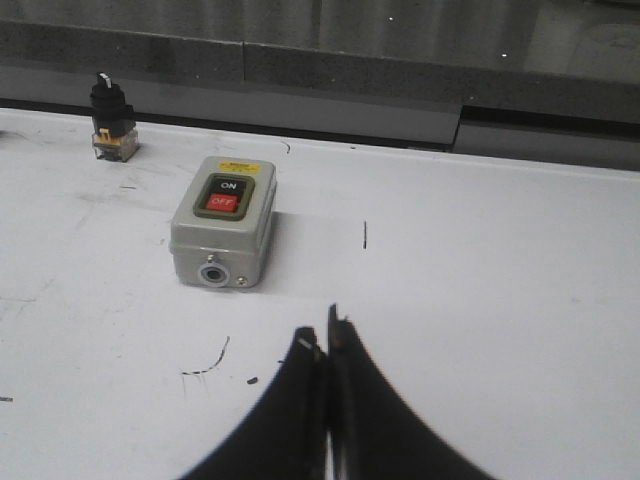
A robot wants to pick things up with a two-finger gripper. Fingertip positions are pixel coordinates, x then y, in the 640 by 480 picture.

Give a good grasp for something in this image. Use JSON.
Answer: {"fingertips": [[167, 222], [289, 230]]}

